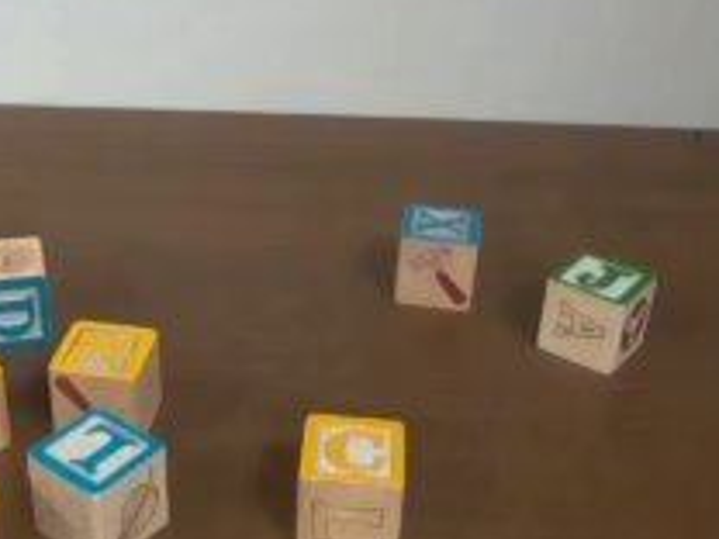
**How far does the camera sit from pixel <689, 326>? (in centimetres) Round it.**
Close to 47 centimetres.

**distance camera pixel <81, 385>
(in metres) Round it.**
Estimated at 0.36 metres.

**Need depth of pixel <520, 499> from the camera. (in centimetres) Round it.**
I'd say 37 centimetres.

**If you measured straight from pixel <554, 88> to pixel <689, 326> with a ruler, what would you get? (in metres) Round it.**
Roughly 0.20 metres.

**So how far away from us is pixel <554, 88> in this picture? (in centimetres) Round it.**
Estimated at 63 centimetres.

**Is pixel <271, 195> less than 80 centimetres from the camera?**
yes

